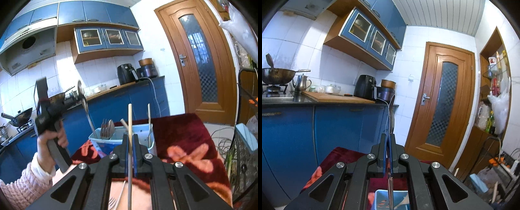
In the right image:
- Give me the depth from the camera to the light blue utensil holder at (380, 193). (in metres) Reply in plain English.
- The light blue utensil holder at (380, 193) lies at roughly 0.151 metres from the camera.
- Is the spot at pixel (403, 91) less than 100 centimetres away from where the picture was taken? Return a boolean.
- false
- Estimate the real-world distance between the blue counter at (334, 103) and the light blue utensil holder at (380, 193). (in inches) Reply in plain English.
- The estimated distance from the light blue utensil holder at (380, 193) to the blue counter at (334, 103) is 22.0 inches.
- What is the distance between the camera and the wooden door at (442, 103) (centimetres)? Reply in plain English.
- The estimated depth of the wooden door at (442, 103) from the camera is 128.4 centimetres.
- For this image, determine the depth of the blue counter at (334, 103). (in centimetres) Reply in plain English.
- The blue counter at (334, 103) has a depth from the camera of 55.6 centimetres.
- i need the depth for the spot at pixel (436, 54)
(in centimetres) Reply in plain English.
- From the lens, the spot at pixel (436, 54) is about 126.2 centimetres away.
